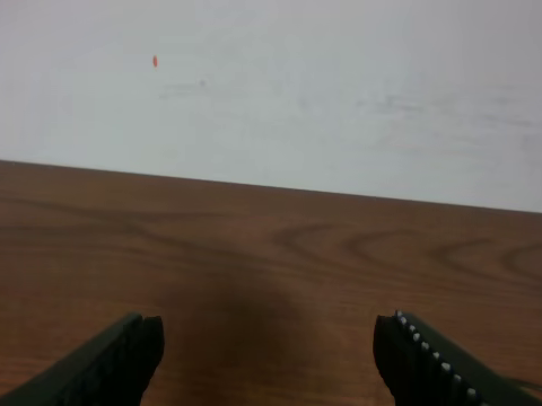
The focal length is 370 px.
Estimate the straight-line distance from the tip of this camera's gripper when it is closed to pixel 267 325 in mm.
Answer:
301

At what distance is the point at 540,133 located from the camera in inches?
18.44

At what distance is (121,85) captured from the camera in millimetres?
459

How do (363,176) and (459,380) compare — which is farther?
(363,176)

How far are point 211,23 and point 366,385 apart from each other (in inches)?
16.02

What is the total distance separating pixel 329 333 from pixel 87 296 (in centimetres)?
25.9

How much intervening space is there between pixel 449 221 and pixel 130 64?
0.478 meters

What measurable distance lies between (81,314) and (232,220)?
206 millimetres

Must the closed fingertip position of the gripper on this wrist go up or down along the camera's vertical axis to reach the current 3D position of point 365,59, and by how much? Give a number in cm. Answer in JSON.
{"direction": "up", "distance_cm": 19.9}

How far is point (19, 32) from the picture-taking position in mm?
423

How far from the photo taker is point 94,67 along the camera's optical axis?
446 mm

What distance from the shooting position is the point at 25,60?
1.461ft

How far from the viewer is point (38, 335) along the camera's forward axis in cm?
35.1

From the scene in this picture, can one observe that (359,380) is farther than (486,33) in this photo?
No

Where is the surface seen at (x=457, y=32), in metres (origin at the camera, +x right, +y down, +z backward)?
(0.202, -0.185, -0.394)

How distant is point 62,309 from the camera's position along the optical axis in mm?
374

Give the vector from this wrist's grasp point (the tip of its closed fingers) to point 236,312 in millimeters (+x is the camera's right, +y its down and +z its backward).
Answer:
(-35, 83, -293)

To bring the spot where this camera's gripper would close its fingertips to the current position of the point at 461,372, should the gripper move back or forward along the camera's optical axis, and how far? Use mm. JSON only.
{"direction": "back", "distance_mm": 32}

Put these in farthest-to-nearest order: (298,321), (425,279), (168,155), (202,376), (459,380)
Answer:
(168,155) → (425,279) → (298,321) → (202,376) → (459,380)

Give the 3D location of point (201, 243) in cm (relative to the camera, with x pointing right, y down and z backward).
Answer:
(-8.7, 5.0, -45.8)

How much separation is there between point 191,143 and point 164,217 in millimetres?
109

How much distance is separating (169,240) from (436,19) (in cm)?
39.2

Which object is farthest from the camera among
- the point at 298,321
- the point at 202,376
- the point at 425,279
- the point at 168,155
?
the point at 168,155

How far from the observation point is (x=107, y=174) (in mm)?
542

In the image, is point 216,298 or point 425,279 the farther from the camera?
point 425,279

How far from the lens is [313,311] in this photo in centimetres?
39.8

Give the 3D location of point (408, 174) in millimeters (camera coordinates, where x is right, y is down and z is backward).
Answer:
(196, -41, -523)
